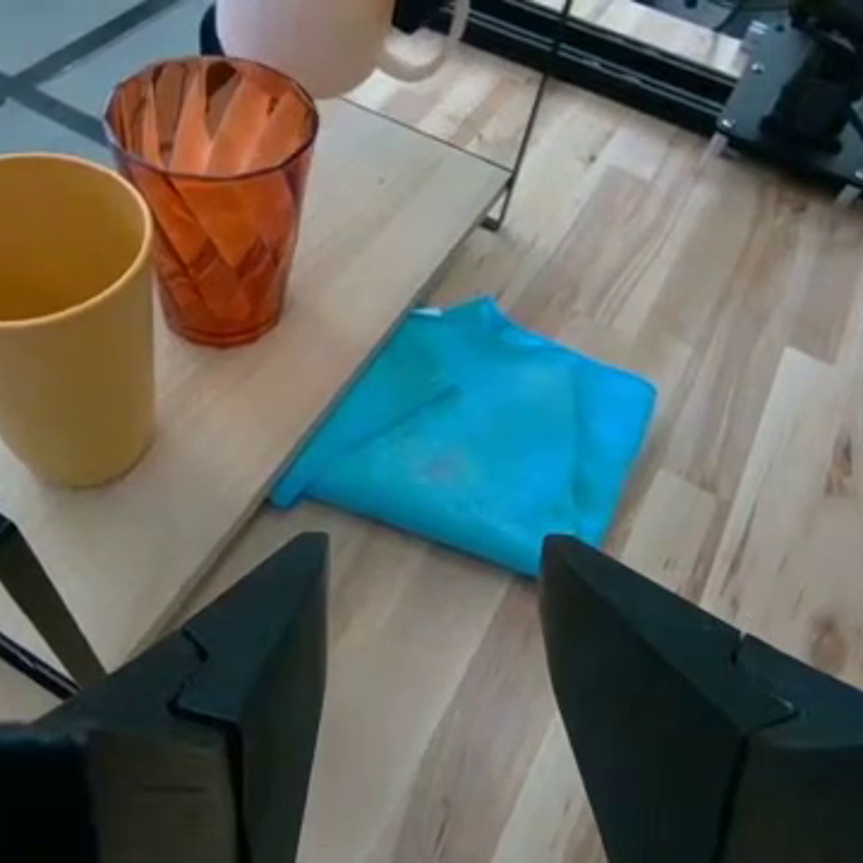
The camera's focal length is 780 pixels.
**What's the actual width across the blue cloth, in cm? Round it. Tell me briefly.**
About 15 cm, judging by the image.

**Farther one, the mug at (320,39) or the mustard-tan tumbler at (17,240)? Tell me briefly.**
The mug, I'd say.

